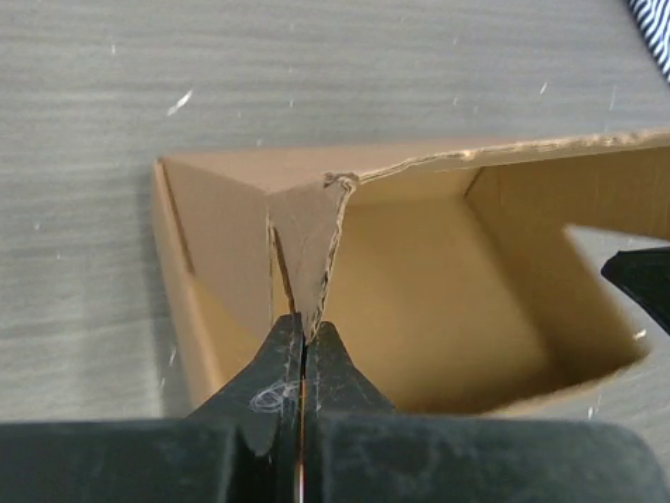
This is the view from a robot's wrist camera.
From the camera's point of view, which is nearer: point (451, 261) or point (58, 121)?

point (58, 121)

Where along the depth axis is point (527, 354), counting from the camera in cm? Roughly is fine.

roughly 42 centimeters

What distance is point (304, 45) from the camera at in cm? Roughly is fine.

roughly 43 centimeters

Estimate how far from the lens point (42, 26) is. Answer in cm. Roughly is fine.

roughly 35 centimeters

